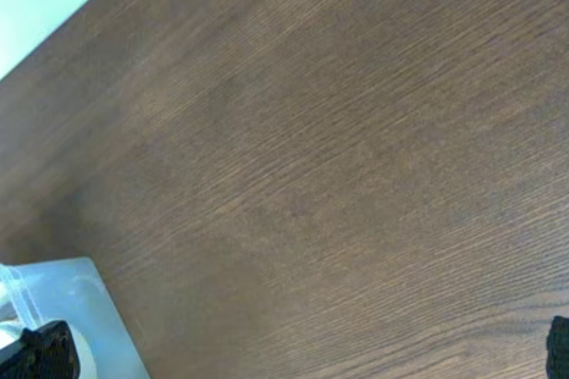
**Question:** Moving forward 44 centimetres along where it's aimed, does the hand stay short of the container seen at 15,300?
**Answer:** no

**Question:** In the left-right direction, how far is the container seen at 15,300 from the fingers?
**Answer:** 21.8 centimetres left.

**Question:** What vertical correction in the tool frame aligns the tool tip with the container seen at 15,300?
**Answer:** 16.0 centimetres down.

